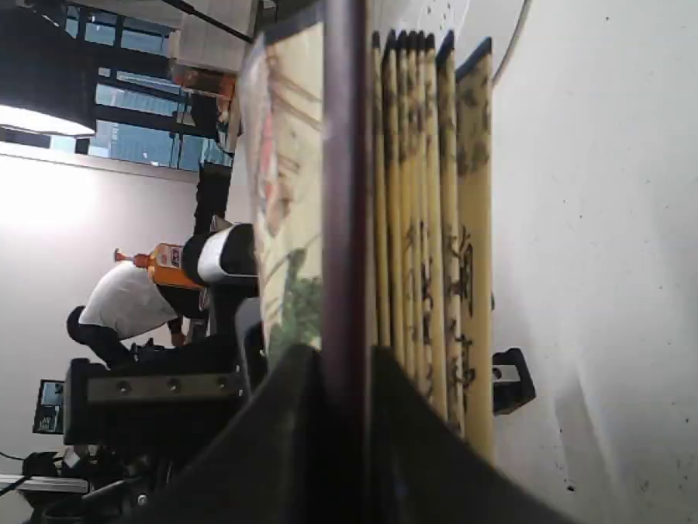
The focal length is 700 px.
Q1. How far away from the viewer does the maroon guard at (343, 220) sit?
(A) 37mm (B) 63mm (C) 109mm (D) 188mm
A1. (C)

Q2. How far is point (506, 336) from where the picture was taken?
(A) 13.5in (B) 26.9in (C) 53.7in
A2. (A)

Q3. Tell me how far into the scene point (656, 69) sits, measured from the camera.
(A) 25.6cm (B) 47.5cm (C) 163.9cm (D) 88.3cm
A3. (A)

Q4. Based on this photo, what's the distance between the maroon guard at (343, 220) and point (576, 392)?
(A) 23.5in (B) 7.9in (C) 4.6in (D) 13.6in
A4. (B)

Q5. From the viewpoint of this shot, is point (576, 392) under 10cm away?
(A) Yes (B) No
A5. (B)

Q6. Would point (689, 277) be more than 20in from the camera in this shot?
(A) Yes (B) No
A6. (B)

